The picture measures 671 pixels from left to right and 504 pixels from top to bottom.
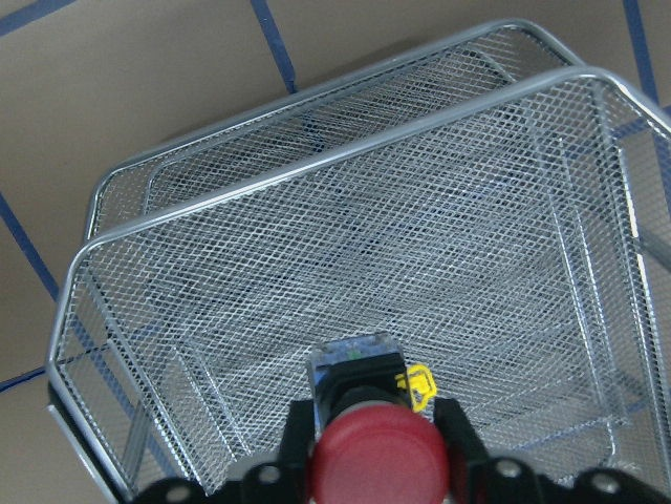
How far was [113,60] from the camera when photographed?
33.6cm

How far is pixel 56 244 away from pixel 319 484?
0.33m

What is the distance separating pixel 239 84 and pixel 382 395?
10.13 inches

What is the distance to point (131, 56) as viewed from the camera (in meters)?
0.34

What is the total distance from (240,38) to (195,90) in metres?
0.05

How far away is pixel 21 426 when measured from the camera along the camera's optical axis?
16.83 inches

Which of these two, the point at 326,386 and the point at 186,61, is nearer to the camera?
the point at 326,386

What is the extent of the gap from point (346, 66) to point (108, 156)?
184mm

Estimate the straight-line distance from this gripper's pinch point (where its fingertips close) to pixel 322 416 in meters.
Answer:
0.02

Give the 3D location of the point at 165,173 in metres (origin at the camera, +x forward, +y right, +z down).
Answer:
(0.350, -0.123, -0.058)

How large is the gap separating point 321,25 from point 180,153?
0.430 feet

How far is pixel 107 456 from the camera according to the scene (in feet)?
0.70

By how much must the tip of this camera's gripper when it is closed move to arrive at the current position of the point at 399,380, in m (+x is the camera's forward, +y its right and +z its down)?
(0.016, 0.011, -0.012)

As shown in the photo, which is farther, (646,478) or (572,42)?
(572,42)

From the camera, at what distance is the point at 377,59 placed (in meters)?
0.34

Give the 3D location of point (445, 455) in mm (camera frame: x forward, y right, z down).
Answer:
(139, 31, 57)

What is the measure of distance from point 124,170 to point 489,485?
0.26m

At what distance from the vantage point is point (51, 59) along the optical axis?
0.33 metres

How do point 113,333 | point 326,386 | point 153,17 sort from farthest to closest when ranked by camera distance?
point 153,17, point 113,333, point 326,386

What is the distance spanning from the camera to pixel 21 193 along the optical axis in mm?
362

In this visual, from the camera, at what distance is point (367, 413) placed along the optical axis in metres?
0.14

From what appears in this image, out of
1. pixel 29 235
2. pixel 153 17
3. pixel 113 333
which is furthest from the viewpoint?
pixel 29 235

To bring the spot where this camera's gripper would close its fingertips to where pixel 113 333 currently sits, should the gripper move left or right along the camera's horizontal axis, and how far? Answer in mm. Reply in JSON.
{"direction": "left", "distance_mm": 126}

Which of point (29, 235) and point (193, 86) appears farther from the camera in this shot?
point (29, 235)

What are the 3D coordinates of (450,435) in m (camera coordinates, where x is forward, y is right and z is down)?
(0.137, 0.032, 0.051)

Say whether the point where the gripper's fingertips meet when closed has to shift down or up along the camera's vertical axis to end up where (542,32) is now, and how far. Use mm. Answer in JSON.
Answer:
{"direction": "up", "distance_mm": 163}

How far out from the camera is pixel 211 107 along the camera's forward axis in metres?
0.35
